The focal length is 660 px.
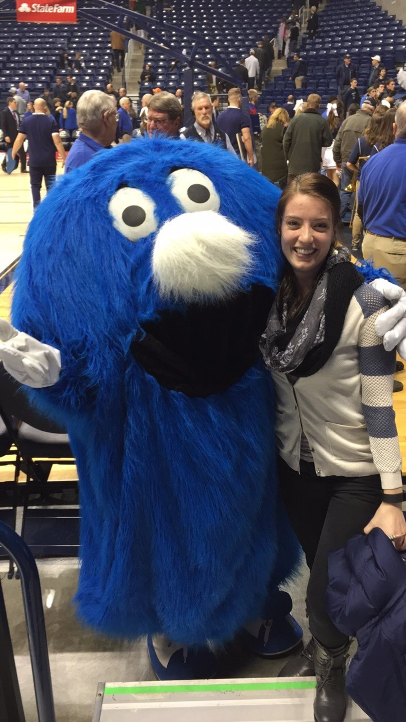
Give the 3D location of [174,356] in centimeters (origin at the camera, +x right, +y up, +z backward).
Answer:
(-6, 1, -146)

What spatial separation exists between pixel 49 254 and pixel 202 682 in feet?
3.84

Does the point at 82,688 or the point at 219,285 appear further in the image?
the point at 82,688

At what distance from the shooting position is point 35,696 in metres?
1.73

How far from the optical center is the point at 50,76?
1741 centimetres

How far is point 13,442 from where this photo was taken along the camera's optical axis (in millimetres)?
2330

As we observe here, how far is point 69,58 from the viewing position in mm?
18094

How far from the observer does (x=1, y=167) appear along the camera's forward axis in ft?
43.3

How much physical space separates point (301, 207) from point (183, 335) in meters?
0.39

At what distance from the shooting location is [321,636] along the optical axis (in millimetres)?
1628

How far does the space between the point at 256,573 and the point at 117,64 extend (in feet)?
62.7

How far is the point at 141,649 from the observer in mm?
2121

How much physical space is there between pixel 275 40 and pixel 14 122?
35.0 ft

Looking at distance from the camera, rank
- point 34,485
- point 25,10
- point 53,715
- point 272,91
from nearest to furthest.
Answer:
point 53,715 < point 34,485 < point 25,10 < point 272,91

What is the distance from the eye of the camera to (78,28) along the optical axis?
67.6 ft

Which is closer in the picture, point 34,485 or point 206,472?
point 206,472

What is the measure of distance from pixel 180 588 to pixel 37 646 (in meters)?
0.36

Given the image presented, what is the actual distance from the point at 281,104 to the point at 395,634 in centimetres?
1522

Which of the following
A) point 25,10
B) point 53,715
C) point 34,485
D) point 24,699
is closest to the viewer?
point 53,715

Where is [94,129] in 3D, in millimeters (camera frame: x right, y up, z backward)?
(-544, 1158, -3277)

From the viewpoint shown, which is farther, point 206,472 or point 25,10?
point 25,10

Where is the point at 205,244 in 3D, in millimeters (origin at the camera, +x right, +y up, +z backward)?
(6, 236, -1336)

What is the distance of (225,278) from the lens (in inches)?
54.9
